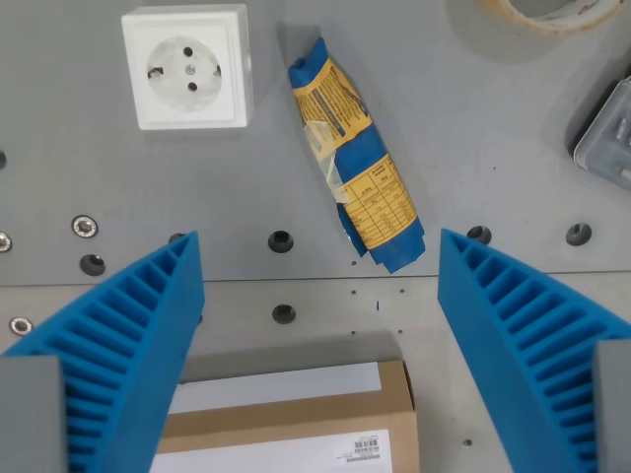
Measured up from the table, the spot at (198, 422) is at 5.0 cm.
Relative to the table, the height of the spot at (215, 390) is 1.8 cm.
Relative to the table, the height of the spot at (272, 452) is 6.5 cm.
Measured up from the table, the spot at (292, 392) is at 3.0 cm.
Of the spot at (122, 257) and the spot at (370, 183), the spot at (370, 183) is higher.
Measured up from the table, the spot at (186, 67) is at 3.1 cm.
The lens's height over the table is 38.2 cm.
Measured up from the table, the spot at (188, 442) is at 6.3 cm.
